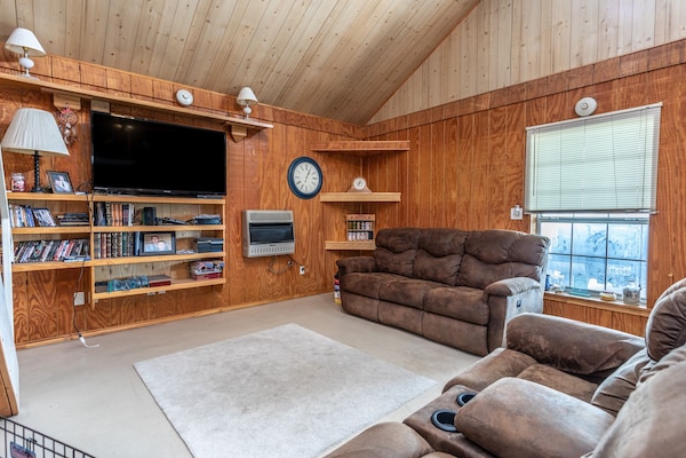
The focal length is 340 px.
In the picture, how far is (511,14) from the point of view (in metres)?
3.68

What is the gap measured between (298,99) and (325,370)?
3.51m

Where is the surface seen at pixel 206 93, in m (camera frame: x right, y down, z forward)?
(-1.61, -1.60, 4.03)

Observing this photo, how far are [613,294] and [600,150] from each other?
1.35 metres

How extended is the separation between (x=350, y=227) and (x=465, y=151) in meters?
2.09

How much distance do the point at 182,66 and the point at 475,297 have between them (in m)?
3.76

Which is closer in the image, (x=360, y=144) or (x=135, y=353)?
(x=135, y=353)

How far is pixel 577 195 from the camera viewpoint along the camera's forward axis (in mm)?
3294

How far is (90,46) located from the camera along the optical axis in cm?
317

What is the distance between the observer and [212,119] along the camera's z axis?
13.3 feet

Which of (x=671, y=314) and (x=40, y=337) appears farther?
(x=40, y=337)

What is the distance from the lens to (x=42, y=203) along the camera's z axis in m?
3.18

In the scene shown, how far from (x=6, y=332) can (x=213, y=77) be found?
3.07 meters

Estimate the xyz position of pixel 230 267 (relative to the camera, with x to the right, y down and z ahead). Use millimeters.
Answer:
(-1413, 481, 4305)

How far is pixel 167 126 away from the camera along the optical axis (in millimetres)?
3568

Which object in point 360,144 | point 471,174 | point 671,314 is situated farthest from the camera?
point 360,144

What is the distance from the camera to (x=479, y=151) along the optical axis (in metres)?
4.04

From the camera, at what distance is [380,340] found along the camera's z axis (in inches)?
127

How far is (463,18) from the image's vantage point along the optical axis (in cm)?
412

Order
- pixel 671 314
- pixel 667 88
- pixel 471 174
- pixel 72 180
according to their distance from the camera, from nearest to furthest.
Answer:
pixel 671 314 < pixel 667 88 < pixel 72 180 < pixel 471 174

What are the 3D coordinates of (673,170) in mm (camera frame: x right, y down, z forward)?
(2757, -491, 2760)

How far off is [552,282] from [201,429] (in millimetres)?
3454
